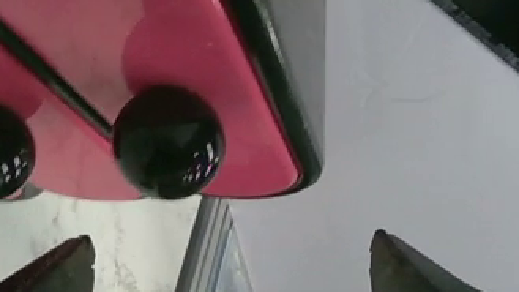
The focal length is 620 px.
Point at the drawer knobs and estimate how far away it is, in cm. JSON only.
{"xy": [171, 139], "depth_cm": 16.2}
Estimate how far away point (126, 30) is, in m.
0.14
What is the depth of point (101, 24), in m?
0.14
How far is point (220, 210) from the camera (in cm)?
76.3
